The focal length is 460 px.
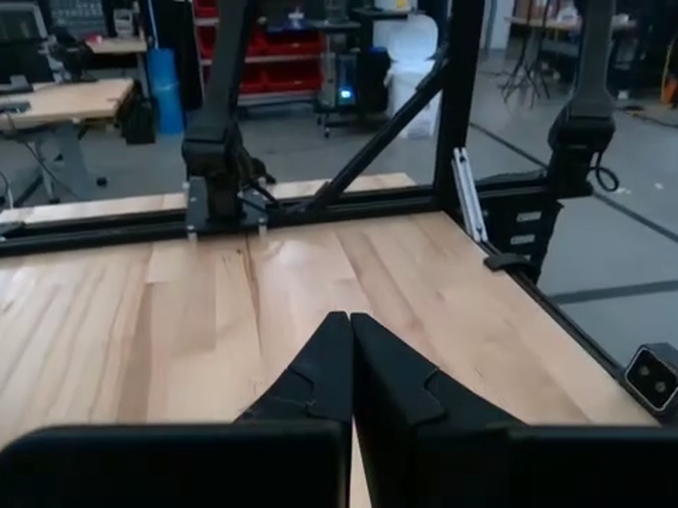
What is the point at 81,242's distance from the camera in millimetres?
666

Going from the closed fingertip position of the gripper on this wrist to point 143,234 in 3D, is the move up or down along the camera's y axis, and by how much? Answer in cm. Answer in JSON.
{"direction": "up", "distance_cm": 5.0}

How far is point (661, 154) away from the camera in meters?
3.772

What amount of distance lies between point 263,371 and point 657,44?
20.049 ft

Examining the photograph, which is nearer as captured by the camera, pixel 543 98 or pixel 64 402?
pixel 64 402

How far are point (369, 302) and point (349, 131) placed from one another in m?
3.894

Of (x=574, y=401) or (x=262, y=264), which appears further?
(x=262, y=264)

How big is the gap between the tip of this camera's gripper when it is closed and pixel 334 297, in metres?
0.464

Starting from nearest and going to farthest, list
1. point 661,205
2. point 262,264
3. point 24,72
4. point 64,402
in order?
point 64,402
point 262,264
point 24,72
point 661,205

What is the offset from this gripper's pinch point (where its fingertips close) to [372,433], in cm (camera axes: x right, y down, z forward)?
(0.3, 1.2, -2.9)

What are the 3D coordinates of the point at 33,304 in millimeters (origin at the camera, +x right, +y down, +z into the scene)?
(-385, 63, 547)

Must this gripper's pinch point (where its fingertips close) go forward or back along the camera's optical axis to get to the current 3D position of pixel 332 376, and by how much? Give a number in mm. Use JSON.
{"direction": "back", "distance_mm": 37}

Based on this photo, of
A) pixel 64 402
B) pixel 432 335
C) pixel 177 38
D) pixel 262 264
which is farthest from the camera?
pixel 177 38

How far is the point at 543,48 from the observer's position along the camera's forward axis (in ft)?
17.701

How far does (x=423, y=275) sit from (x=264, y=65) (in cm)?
431.2

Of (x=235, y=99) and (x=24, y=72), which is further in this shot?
(x=24, y=72)

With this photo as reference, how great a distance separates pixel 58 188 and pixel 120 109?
1.473 meters

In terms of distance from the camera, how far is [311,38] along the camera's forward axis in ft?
14.376

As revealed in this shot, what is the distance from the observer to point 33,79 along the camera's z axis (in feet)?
8.691

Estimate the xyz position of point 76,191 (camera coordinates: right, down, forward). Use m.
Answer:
(-1.382, -0.332, 2.315)

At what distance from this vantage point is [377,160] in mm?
3603

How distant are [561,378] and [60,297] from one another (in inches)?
23.21

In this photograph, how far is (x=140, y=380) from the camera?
1.456 feet

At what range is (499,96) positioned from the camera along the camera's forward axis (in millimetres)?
5238

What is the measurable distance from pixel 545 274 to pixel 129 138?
203.0 centimetres

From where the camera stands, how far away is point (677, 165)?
3547mm

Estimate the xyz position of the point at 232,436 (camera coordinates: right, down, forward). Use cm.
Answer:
(-0.9, 1.5, 3.6)
